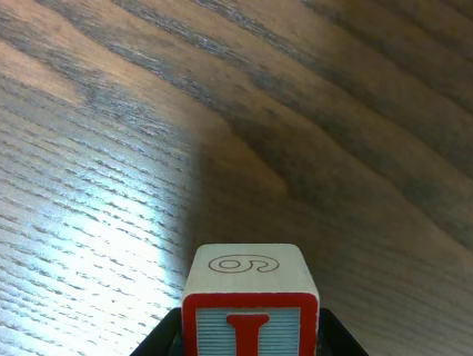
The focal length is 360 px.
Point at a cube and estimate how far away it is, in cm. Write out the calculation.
Location: (250, 298)
Endpoints: (182, 322), (316, 322)
Size in pixels = 316 - 182 = 134 px
True size ≈ 3.1 cm
Depth = focal length * true size / size in pixels = 360 * 3.1 / 134 = 8.3 cm
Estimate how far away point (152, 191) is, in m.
0.10
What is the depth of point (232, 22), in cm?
9.3
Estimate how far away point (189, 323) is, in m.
0.08
